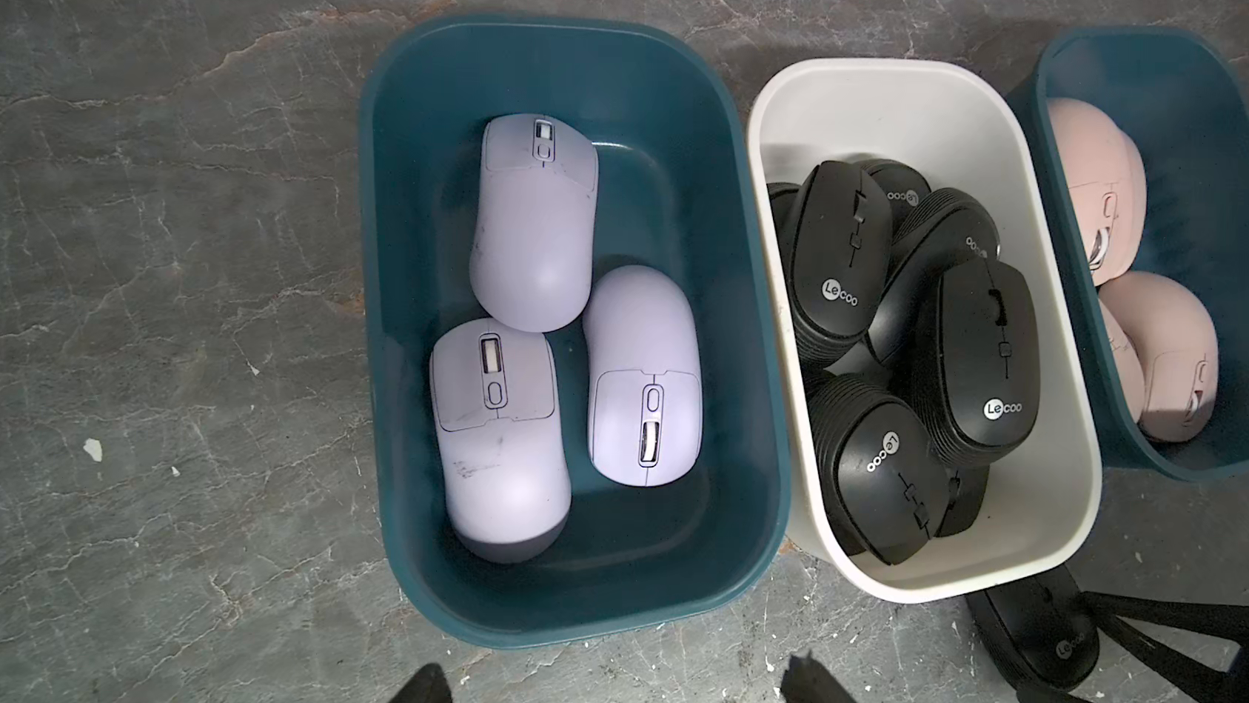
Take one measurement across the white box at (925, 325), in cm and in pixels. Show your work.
Physical span: about 25.0 cm
Edge pixels: (898, 60), (953, 595)
Span in pixels = sqrt((953 - 898)^2 + (595 - 60)^2) = 538 px
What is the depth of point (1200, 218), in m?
0.33
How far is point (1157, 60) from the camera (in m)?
0.31
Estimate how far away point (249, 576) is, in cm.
22.9
